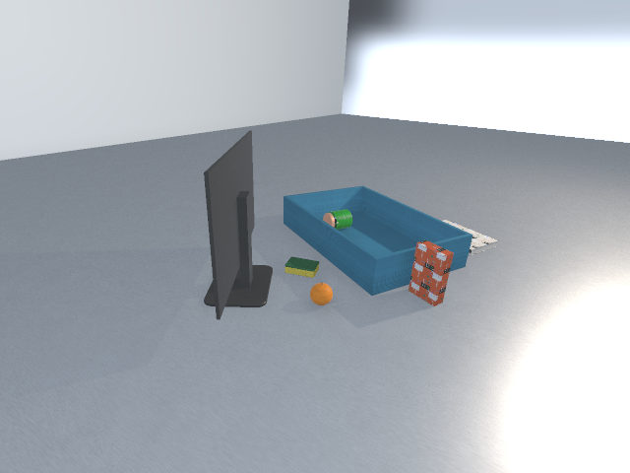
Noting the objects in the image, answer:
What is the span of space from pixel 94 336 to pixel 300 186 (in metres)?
1.351

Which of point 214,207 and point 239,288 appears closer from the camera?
point 214,207

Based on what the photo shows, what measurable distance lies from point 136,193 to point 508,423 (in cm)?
175.9

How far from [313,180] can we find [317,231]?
36.49 inches

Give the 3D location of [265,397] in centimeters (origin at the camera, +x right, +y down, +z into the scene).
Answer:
(-9.6, 31.2, 69.7)

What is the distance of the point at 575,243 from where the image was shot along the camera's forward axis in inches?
56.76

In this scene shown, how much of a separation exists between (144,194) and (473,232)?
1528 millimetres

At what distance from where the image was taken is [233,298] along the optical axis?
0.980m

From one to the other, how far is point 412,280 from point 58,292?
3.256ft

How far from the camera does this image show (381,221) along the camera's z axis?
155.2cm

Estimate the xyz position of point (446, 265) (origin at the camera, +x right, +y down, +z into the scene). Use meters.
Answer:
(0.350, 0.077, 0.956)

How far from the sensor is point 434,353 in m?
0.830

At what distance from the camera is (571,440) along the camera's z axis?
64.0 cm

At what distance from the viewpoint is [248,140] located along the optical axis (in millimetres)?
1077

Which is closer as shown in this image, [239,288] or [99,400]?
[99,400]

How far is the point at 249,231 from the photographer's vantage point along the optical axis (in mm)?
986

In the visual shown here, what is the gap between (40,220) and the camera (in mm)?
1430

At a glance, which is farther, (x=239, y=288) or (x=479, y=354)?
(x=239, y=288)

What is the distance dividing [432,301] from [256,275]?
518 mm

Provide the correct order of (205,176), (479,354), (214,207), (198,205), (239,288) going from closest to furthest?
(205,176) < (214,207) < (479,354) < (239,288) < (198,205)

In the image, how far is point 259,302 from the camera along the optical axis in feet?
3.176

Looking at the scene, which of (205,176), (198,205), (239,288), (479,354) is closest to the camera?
(205,176)

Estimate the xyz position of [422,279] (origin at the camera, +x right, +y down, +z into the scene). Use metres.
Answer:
(0.304, 0.121, 1.013)
